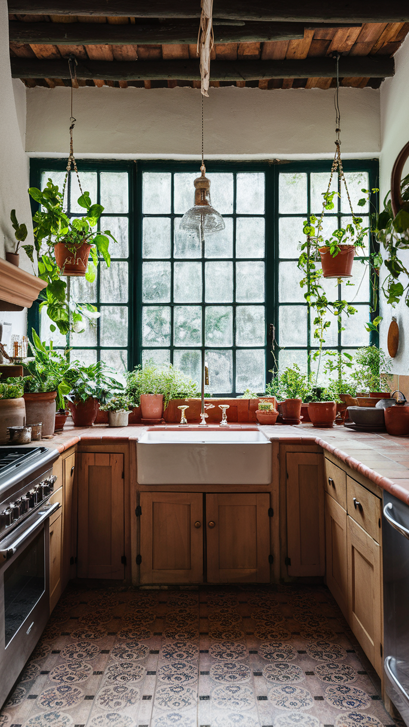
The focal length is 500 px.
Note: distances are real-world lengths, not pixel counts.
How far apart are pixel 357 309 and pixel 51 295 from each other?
7.06 feet

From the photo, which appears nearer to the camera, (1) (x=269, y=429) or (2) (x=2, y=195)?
(2) (x=2, y=195)

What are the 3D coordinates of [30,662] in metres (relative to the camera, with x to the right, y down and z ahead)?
(-0.74, 1.26, 2.11)

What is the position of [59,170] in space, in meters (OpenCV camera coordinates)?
(-1.06, -1.41, 3.70)

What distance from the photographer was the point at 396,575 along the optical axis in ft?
5.42

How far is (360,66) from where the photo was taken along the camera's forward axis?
130 inches

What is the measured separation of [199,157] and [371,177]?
1.26 meters

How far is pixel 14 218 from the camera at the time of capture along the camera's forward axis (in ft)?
8.94

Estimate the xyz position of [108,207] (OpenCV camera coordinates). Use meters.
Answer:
(-0.70, -1.15, 3.70)

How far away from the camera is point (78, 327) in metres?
3.43

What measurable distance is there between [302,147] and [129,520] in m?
2.78

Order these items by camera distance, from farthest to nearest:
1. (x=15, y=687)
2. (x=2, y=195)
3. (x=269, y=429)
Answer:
(x=269, y=429) → (x=2, y=195) → (x=15, y=687)

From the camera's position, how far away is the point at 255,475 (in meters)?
2.77

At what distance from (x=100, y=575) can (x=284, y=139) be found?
312cm

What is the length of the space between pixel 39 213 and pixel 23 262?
1.45ft

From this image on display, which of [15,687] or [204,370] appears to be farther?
[204,370]

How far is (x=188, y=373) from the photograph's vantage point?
12.1 ft

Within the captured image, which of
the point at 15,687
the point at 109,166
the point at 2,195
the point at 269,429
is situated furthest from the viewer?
the point at 109,166

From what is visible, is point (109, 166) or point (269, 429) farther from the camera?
point (109, 166)

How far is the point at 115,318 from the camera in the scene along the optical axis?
12.1 feet

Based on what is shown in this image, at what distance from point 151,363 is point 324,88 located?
2.31 m

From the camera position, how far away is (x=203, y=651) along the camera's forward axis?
2.18 metres

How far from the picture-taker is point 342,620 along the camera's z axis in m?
2.45
